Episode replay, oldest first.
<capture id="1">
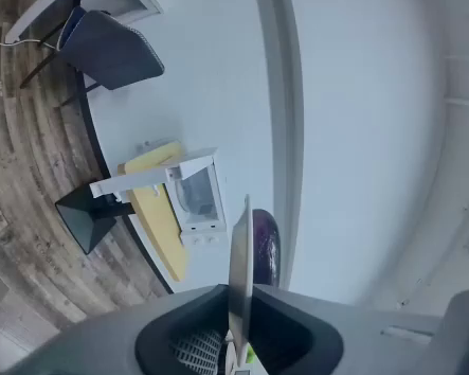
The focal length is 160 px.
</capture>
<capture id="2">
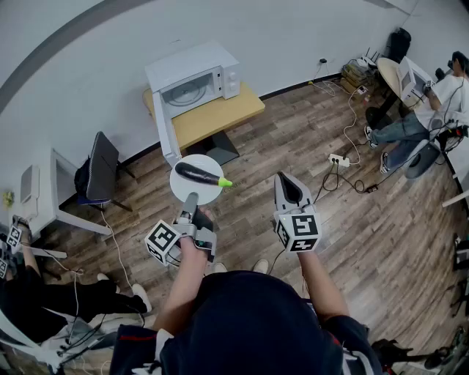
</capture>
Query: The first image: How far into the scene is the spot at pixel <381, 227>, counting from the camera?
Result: 115.5 cm
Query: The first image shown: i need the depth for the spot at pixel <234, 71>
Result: 88.7 cm
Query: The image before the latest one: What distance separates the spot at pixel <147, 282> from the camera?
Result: 139.6 cm
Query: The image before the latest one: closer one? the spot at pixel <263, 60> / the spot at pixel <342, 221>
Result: the spot at pixel <263, 60>
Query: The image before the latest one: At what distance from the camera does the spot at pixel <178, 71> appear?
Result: 87.7 cm
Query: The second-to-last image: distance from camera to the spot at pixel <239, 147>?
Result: 107.0 cm
